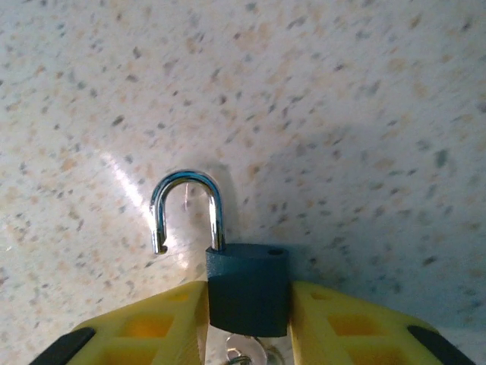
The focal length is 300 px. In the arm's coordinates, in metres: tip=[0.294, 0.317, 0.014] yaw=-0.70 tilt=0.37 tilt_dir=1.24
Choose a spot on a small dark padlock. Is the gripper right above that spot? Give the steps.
Small dark padlock: at (247, 293)
Spot straight below the gripper: (248, 296)
Error right in the picture ~ 0.001 m
Error up in the picture ~ 0.006 m
Picture right, in the arm's axes = (cos(yaw), sin(yaw)) = (cos(-0.70), sin(-0.70)) = (0.765, -0.644)
Picture up, in the arm's axes = (-sin(yaw), cos(yaw)) = (0.644, 0.765)
Move = error right * picture right + error up * picture up = 0.001 * (0.765, -0.644) + 0.006 * (0.644, 0.765) = (0.005, 0.004) m
Target = tip + move = (0.294, 0.317) + (0.005, 0.004) = (0.299, 0.321) m
Length of the move = sqrt(0.005**2 + 0.004**2) = 0.006 m
Lined up (within 0.02 m)? 0.006 < 0.02, so yes
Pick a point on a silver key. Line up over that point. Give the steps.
Silver key: at (251, 350)
Spot straight below the gripper: (248, 296)
Error right in the picture ~ 0.001 m
Error up in the picture ~ -0.020 m
Picture right, in the arm's axes = (cos(yaw), sin(yaw)) = (cos(-0.70), sin(-0.70)) = (0.765, -0.644)
Picture up, in the arm's axes = (-sin(yaw), cos(yaw)) = (0.644, 0.765)
Move = error right * picture right + error up * picture up = 0.001 * (0.765, -0.644) + (-0.020) * (0.644, 0.765) = (-0.012, -0.016) m
Target = tip + move = (0.294, 0.317) + (-0.012, -0.016) = (0.282, 0.301) m
Length of the move = sqrt((-0.012)**2 + (-0.016)**2) = 0.02000 m
Already lined up (within 0.02 m)? 0.02000 >= 0.02, so no
